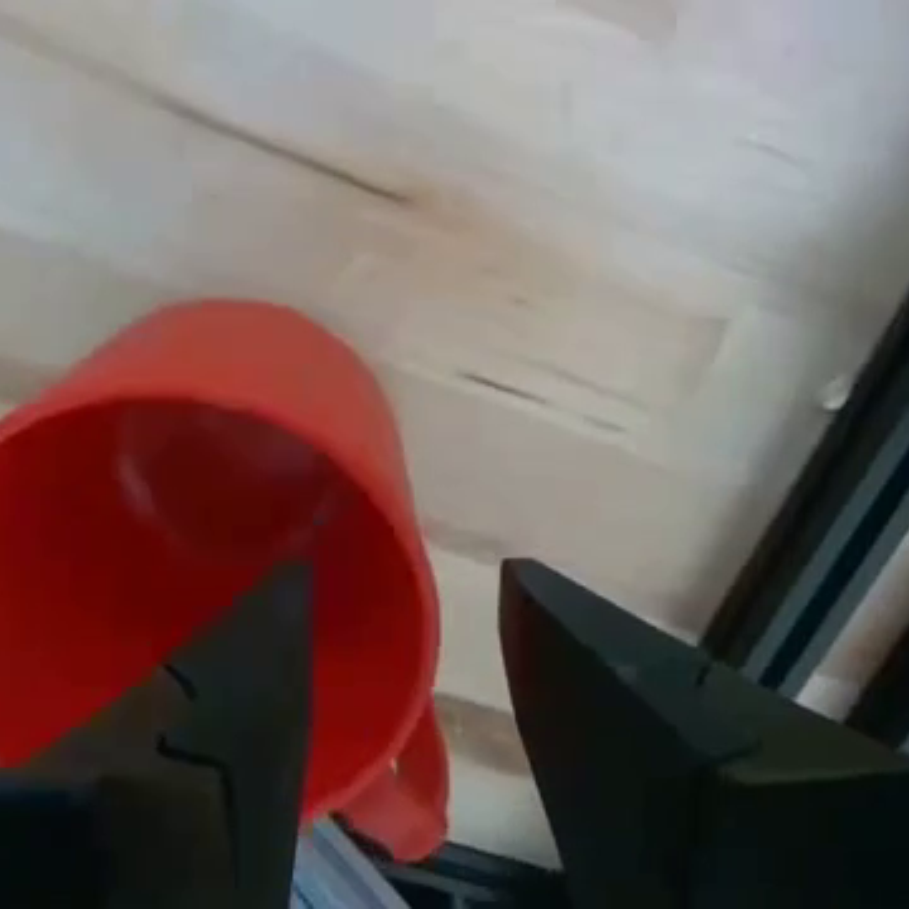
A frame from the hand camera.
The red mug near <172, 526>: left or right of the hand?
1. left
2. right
1
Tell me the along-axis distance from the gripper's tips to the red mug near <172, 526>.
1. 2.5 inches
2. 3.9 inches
2
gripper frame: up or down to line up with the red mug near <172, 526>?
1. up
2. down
2
